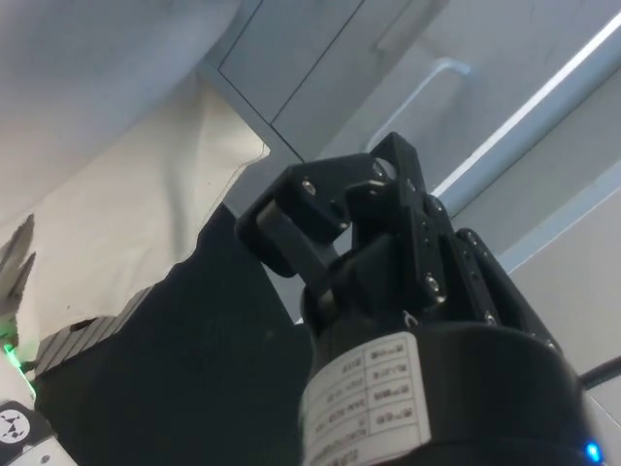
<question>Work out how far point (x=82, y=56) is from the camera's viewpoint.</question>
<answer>448 mm</answer>
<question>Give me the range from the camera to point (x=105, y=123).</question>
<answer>513 mm</answer>
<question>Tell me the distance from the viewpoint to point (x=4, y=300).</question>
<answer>658 mm</answer>
